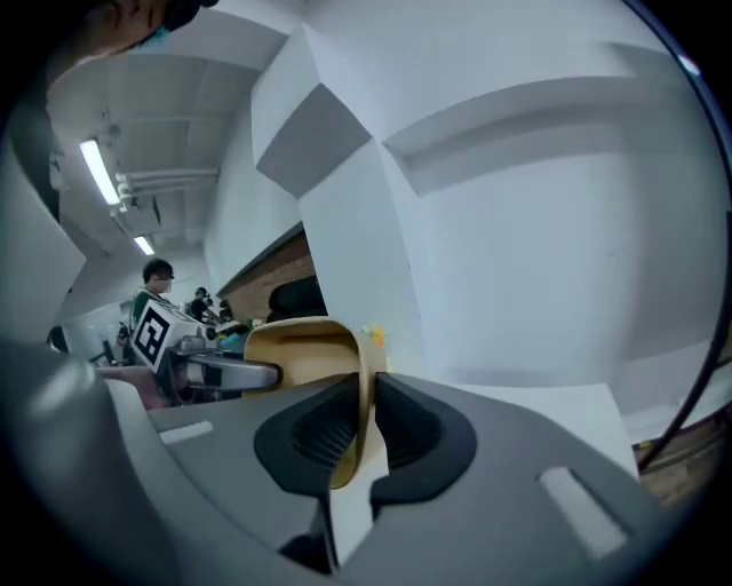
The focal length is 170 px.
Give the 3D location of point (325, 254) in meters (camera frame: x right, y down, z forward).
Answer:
(-0.158, -0.126, 0.631)

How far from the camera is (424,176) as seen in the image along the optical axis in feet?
1.661

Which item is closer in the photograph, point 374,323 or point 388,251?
point 388,251

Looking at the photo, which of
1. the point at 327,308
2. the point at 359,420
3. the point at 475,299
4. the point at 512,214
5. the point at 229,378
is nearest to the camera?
the point at 359,420

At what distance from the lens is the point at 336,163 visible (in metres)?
0.478

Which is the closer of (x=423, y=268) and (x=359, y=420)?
(x=359, y=420)

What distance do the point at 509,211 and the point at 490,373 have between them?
579 millimetres

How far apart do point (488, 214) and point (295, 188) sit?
69.3 cm

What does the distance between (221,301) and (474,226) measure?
5162 mm

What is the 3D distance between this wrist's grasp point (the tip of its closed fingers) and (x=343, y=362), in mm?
42

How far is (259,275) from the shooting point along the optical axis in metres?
1.639

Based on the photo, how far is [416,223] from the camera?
19.52 inches

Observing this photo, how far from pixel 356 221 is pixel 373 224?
2.55 inches

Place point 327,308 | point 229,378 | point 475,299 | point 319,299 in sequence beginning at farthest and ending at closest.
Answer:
point 319,299 → point 327,308 → point 475,299 → point 229,378

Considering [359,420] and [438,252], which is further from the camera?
[438,252]

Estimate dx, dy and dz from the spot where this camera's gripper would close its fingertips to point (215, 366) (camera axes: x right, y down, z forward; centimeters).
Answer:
(-14.9, 2.8, 2.8)

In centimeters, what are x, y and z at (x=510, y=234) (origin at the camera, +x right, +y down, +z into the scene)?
(42.4, -15.9, 41.1)

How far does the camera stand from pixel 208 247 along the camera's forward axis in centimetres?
296.5

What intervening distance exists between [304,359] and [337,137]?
560mm

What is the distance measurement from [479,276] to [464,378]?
430 millimetres

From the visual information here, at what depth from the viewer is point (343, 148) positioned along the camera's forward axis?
0.428 metres

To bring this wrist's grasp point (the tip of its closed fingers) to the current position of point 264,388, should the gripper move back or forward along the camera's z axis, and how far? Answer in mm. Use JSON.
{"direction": "forward", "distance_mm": 45}

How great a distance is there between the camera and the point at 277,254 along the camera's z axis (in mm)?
1282

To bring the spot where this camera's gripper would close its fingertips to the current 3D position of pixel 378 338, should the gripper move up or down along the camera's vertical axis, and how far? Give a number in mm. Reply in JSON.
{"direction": "down", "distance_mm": 75}

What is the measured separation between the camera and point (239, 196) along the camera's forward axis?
1245mm

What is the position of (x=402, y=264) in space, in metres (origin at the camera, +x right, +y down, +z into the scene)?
(0.093, -0.062, 0.452)

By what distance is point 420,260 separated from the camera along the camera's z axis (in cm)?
48.2
